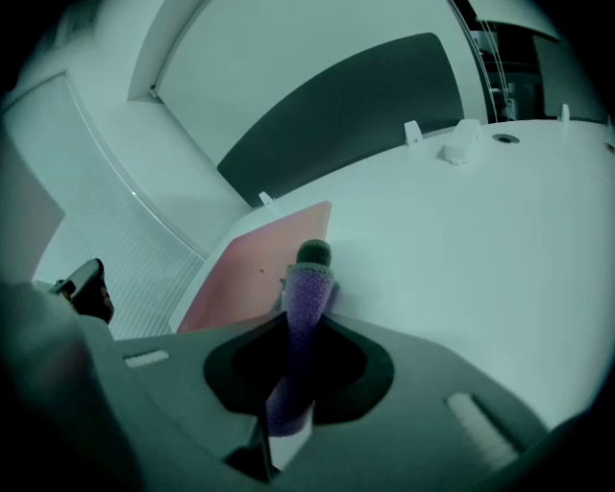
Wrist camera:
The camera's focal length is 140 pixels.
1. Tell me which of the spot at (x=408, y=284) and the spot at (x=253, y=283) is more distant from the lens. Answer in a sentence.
The spot at (x=253, y=283), it's more distant.
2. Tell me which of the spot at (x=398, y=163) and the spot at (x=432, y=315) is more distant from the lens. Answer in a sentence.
The spot at (x=398, y=163), it's more distant.
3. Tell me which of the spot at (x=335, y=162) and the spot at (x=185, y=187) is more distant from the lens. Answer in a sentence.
The spot at (x=185, y=187), it's more distant.
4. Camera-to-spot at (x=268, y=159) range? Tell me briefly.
Close to 44.6 centimeters.
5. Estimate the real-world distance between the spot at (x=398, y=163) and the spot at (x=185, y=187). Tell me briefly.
Roughly 89.8 centimeters.
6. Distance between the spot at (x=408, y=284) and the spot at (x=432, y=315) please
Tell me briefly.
Around 3.9 centimeters.
